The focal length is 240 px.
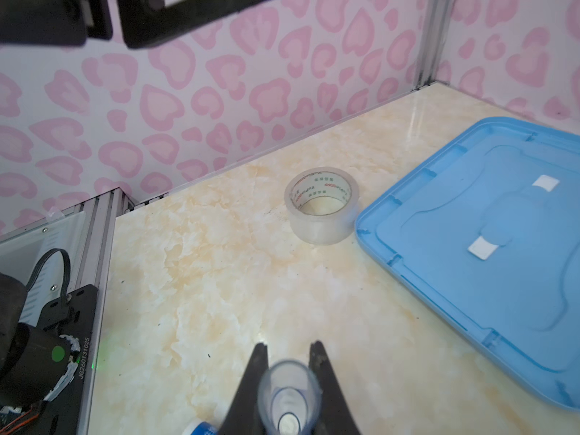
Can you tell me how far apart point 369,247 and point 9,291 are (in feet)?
1.169

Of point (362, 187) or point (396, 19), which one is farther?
point (396, 19)

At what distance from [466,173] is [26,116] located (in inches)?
26.38

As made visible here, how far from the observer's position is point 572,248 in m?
0.261

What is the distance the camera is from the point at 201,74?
433 mm

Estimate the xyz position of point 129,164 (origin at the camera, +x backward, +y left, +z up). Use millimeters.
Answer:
(-475, 317, 97)

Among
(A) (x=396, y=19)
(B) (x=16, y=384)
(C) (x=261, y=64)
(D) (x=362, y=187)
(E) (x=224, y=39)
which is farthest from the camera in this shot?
(A) (x=396, y=19)

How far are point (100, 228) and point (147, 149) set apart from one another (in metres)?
0.161

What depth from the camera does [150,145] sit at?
0.470 m

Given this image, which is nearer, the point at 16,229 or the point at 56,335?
the point at 56,335

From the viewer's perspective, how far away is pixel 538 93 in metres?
0.417

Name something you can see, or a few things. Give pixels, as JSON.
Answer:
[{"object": "clear tape roll", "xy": [320, 226]}, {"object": "blue-based clear plastic cylinder", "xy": [289, 399]}]

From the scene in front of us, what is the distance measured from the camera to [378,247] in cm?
30.4

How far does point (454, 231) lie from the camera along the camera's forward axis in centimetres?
29.8

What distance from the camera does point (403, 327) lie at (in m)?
0.246

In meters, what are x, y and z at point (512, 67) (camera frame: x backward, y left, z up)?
(-0.438, -0.394, 0.250)

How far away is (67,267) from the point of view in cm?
33.1

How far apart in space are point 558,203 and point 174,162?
61.0 cm
